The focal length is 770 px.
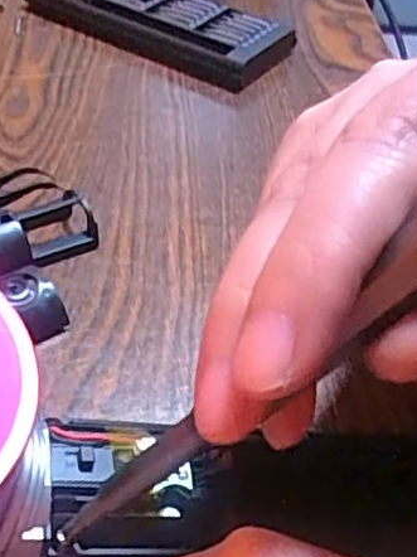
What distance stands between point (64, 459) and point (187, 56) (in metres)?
0.315

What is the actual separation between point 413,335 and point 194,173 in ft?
0.861

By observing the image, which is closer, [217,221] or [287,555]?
[287,555]

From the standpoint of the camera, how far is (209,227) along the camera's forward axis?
1.094ft

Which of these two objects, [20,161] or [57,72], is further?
[57,72]

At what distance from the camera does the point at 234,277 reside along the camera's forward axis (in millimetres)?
120

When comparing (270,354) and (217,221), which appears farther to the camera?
(217,221)

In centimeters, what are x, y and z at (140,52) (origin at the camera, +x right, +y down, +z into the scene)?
(-3.9, -13.0, 44.4)

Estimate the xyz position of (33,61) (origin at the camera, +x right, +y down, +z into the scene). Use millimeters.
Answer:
(-98, -121, 429)

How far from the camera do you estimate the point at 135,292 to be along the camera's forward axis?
0.298 m

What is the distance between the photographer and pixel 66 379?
26.3 cm

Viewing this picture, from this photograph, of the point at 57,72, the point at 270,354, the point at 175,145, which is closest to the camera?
the point at 270,354

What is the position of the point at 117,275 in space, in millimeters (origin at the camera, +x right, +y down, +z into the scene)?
(-36, -1, 304)

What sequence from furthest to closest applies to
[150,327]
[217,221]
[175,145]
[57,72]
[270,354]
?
[57,72] > [175,145] > [217,221] > [150,327] > [270,354]

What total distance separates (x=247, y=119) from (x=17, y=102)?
119 millimetres

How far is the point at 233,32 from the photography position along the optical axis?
1.463 ft

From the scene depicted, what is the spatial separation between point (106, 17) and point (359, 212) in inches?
14.97

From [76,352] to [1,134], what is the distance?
14.7cm

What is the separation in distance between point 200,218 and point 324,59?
0.592 ft

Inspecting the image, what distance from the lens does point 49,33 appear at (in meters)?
0.457

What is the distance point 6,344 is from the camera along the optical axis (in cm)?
14.5

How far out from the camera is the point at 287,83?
44.1 centimetres

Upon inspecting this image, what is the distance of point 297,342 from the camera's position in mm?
104
